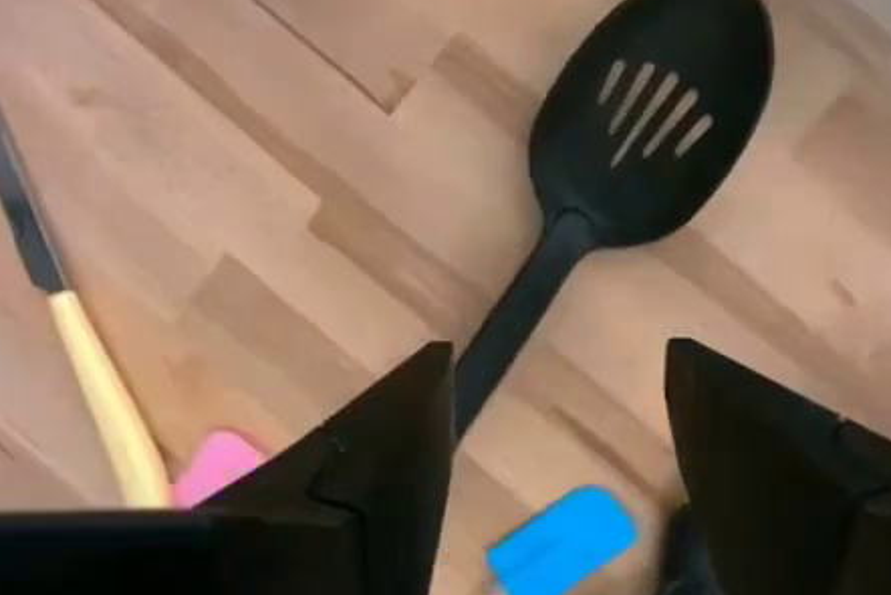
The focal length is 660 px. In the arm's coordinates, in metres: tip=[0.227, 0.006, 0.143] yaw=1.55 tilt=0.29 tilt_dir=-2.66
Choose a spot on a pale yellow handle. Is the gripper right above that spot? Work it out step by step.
Pale yellow handle: at (125, 438)
Going straight down, the gripper lands at: (590, 267)
Error right in the image ≈ -0.191 m
Error up in the image ≈ -0.075 m
Image right, in the arm's axes = (cos(yaw), sin(yaw)) = (cos(1.55), sin(1.55)) = (0.021, 1.000)
Image up, in the arm's axes = (-sin(yaw), cos(yaw)) = (-1.000, 0.021)
Move = error right × image right + error up × image up = -0.191 × (0.021, 1.000) + (-0.075) × (-1.000, 0.021) = (0.071, -0.193) m
New position = tip + move = (0.227, 0.006) + (0.071, -0.193) = (0.298, -0.187) m
Length of the move = √(0.071² + (-0.193)²) = 0.206 m
Lined up (within 0.02 m)? 0.206 ≥ 0.02, so no
